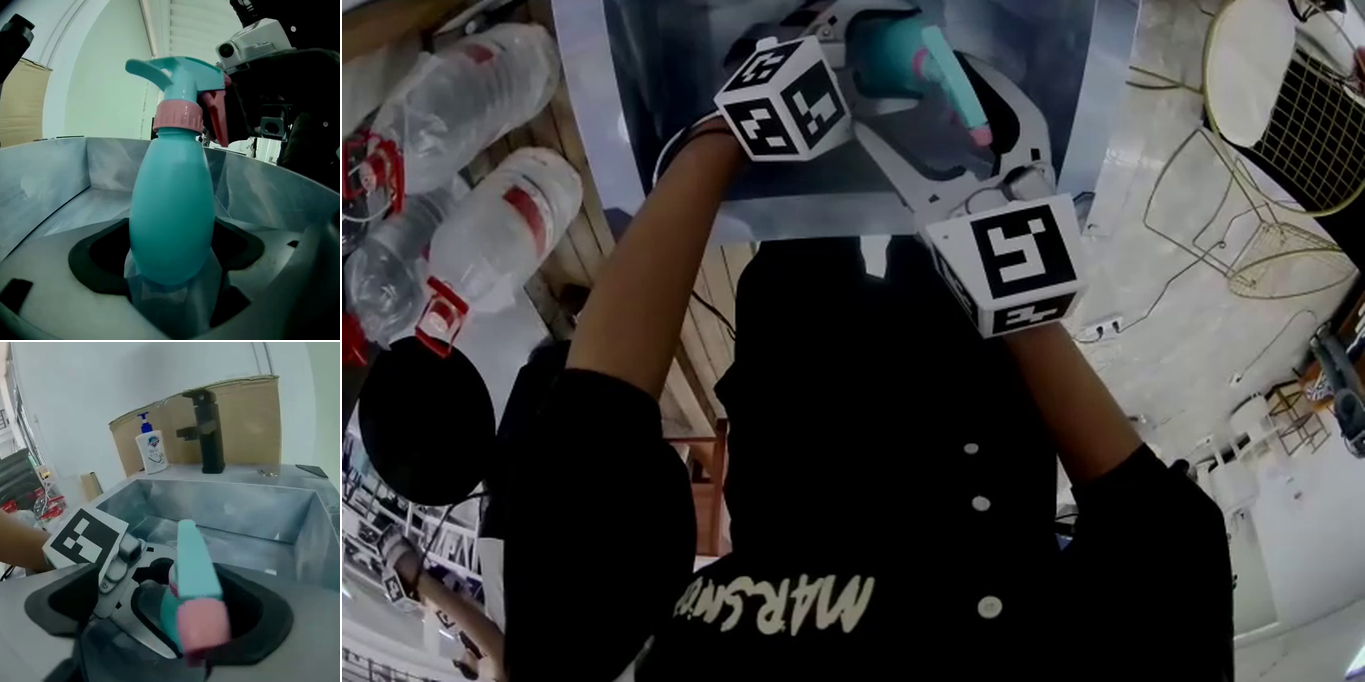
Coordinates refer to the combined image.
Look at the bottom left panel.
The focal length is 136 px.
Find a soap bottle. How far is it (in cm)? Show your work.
Location: (150, 444)
Edges: (138, 446), (162, 438)
Size in the image = √((162 − 138)² + (446 − 438)²) = 25 px
Physical size ≈ 7.1 cm
Distance = focal length × physical size / size in the image = 136 × 7.1 / 25 = 38.6 cm
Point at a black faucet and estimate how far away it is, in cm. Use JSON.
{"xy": [202, 430], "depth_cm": 18.7}
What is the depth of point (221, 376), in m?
0.26
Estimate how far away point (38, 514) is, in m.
0.86
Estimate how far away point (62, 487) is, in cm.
96.8
